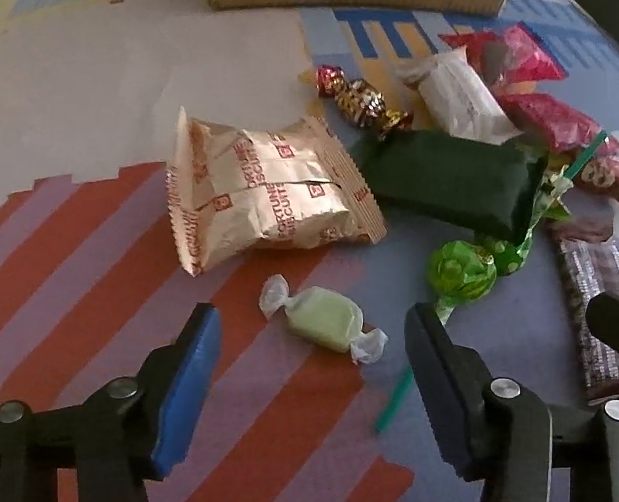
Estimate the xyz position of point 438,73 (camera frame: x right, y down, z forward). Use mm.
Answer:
(64, -86, 178)

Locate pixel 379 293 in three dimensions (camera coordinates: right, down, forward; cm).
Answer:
(2.7, 1.7, 15.4)

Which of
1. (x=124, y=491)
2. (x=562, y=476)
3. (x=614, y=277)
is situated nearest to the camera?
(x=124, y=491)

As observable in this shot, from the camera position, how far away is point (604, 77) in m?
0.241

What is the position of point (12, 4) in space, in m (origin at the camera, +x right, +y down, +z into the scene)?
(-0.306, -0.239, 0.268)

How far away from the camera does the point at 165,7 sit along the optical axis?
24.7 centimetres

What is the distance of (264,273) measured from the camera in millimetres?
156

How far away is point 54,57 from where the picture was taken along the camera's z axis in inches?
8.65

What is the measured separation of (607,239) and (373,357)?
140mm

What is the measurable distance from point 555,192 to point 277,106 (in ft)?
0.459

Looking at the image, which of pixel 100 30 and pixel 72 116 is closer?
pixel 72 116

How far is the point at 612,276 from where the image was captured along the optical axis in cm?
15.1

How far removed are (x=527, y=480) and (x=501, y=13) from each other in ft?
1.133

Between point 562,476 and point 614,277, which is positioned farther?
point 614,277

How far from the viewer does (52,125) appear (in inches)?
7.45

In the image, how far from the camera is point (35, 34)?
23.7 cm

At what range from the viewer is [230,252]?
0.131m

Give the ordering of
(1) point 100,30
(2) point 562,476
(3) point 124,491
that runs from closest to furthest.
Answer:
(3) point 124,491 → (2) point 562,476 → (1) point 100,30

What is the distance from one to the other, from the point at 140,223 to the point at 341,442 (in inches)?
4.69

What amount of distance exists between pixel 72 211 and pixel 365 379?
147mm

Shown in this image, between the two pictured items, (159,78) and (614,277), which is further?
(159,78)

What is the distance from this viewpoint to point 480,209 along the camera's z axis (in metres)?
0.141

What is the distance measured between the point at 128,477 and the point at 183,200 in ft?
0.314
